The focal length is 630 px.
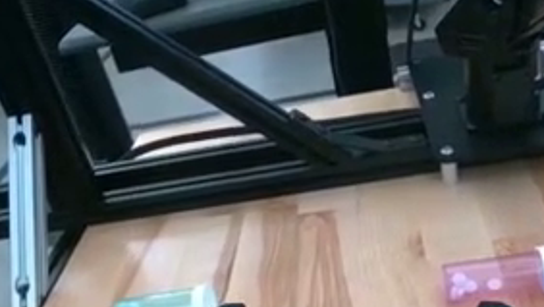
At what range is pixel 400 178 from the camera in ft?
1.629

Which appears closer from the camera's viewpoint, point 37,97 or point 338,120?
point 37,97

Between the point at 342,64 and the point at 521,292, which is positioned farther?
the point at 342,64

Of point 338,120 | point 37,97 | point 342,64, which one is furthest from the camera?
point 342,64

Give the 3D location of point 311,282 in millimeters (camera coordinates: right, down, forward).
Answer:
(27, 86, 406)

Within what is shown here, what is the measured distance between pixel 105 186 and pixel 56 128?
0.284ft

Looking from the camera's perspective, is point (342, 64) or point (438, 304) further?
point (342, 64)

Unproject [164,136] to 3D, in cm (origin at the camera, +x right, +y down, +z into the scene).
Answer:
(-11.1, -1.6, 66.3)

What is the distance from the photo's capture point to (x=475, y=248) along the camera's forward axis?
0.398 m

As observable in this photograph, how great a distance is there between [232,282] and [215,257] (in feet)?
0.122

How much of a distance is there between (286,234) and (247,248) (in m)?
0.031

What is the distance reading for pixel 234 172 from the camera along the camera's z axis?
533 millimetres

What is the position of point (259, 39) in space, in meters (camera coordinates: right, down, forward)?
(-0.016, -0.160, 0.916)

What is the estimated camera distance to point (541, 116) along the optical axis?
0.474 m

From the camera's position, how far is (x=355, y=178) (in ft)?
1.652

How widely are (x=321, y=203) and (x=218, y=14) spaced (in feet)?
1.602

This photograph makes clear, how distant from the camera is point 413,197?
467 mm

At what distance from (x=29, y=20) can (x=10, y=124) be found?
84 mm

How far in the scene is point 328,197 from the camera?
495mm

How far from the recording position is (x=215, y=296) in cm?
40.4

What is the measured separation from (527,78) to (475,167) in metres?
0.076

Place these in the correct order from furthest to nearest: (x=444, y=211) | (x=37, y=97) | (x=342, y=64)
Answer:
(x=342, y=64), (x=37, y=97), (x=444, y=211)

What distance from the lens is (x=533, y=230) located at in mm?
400
